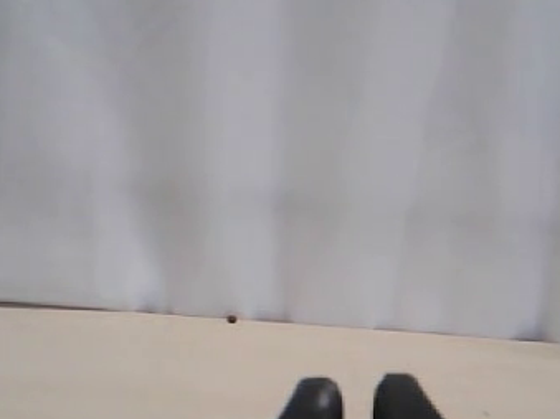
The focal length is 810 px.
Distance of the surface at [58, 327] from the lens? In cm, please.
It's roughly 67.7cm from the lens.

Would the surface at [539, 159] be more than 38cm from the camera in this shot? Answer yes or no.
yes

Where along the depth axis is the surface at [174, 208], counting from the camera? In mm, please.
I'd say 694mm.

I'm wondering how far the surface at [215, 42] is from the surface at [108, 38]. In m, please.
Looks like 0.082m.

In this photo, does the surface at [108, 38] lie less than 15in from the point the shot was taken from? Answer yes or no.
no

